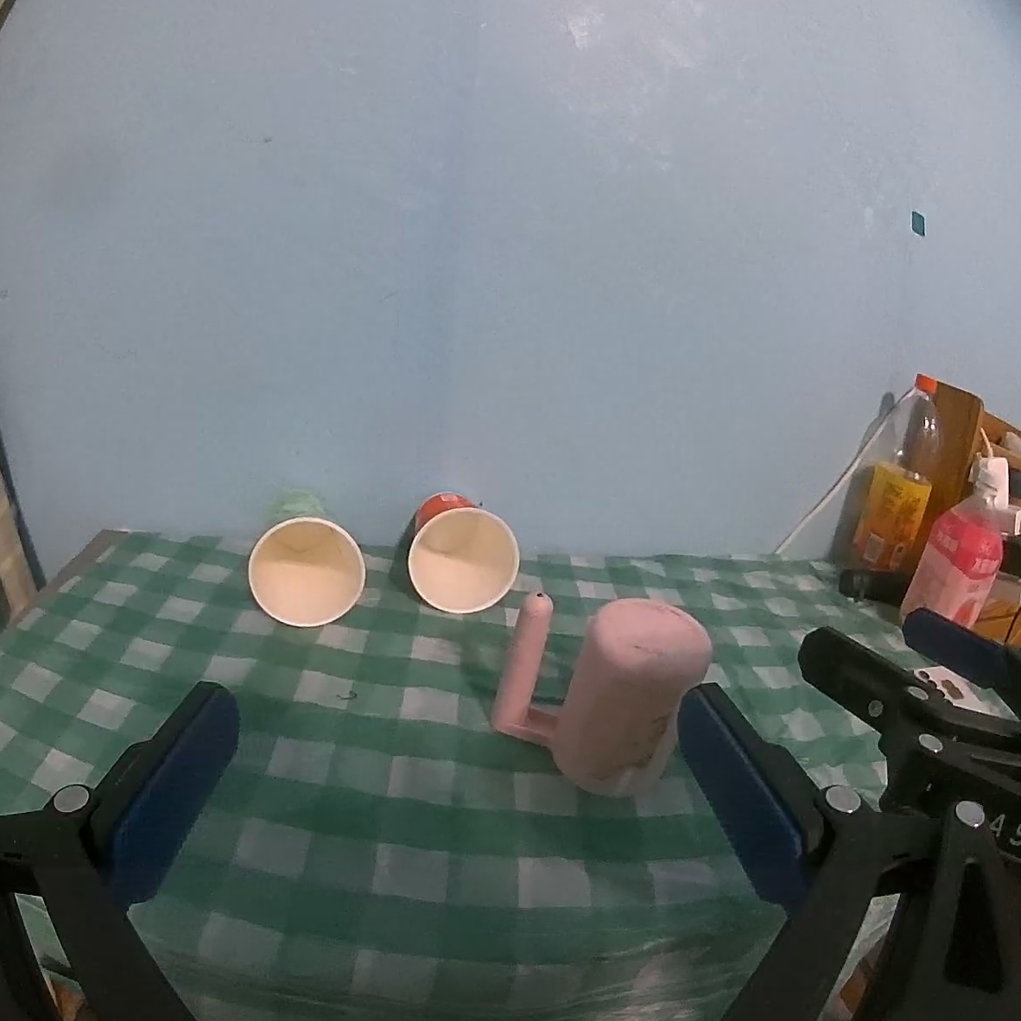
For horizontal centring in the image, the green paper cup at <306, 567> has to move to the right.
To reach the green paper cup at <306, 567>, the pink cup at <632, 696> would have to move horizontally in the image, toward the left.
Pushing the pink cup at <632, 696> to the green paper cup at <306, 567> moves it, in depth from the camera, farther
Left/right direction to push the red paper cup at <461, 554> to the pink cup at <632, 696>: right.
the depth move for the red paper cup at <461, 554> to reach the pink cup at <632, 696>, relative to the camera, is closer
